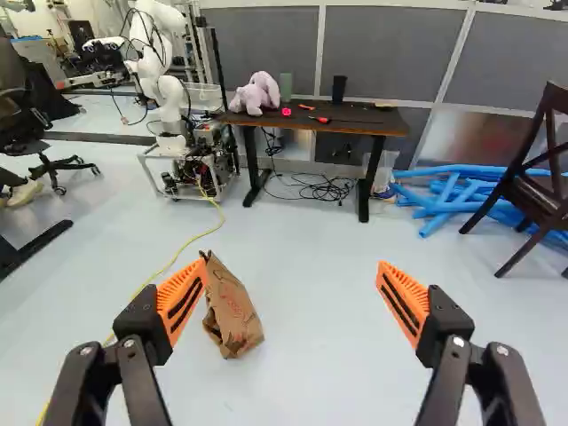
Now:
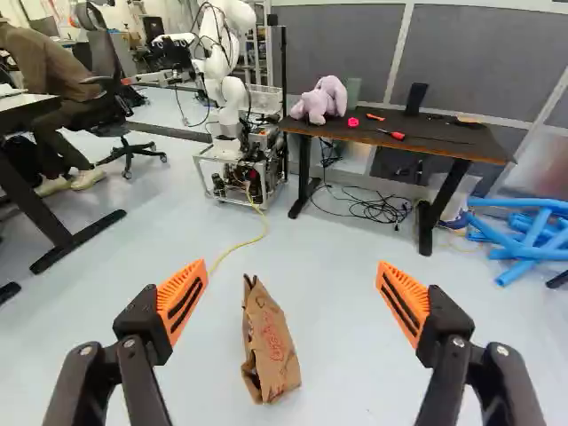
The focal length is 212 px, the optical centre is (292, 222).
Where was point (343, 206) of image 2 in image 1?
[294, 191]
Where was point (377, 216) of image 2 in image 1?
[324, 195]
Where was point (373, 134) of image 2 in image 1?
[303, 120]
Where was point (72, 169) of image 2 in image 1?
[4, 186]
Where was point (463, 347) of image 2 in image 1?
on the gripper
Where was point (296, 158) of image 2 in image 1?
[243, 150]
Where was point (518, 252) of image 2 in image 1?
[433, 208]
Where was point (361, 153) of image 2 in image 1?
[304, 141]
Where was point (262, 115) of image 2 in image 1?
[205, 112]
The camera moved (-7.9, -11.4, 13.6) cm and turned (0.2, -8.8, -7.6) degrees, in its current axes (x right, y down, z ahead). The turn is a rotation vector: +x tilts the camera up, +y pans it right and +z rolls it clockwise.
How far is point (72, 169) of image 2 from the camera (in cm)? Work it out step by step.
Match in image 1: (4, 186)
Lens distortion: too large to triangulate
Depth by eye ≈ 186.3 cm
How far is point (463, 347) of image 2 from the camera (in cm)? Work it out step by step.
Match in image 1: it moves with the camera, so can't triangulate
Depth by eye ≈ 10.2 cm
